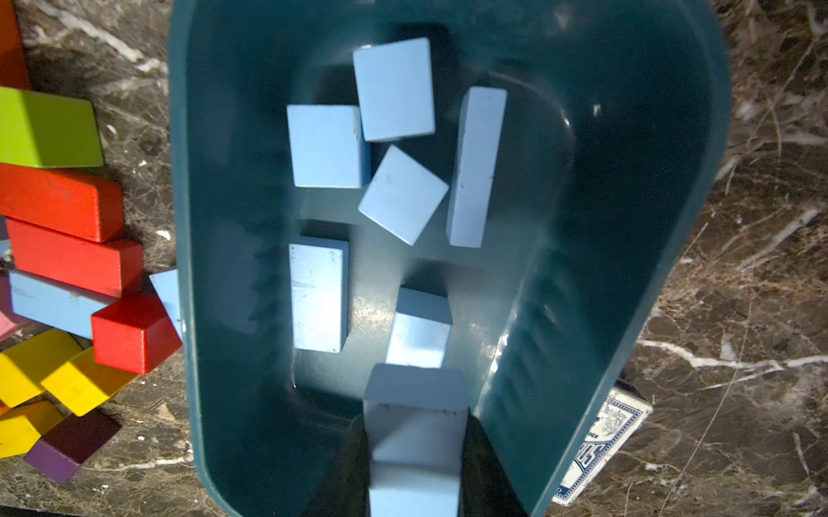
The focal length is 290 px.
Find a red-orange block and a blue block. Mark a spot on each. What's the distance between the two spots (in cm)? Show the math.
Red-orange block: at (136, 340), depth ≈ 16.1 cm
Blue block: at (392, 69), depth ≈ 11.1 cm
Gap across the image ≈ 18.2 cm
Depth gap = 16.1 - 11.1 = 5.0 cm
Straight-line distance = sqrt(gap across the image^2 + depth gap^2) = sqrt(18.2^2 + 5.0^2) = 18.9 cm
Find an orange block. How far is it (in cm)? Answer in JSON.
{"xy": [105, 268], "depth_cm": 16.3}
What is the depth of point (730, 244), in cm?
15.7
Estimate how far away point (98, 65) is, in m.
0.144
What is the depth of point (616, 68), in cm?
10.3
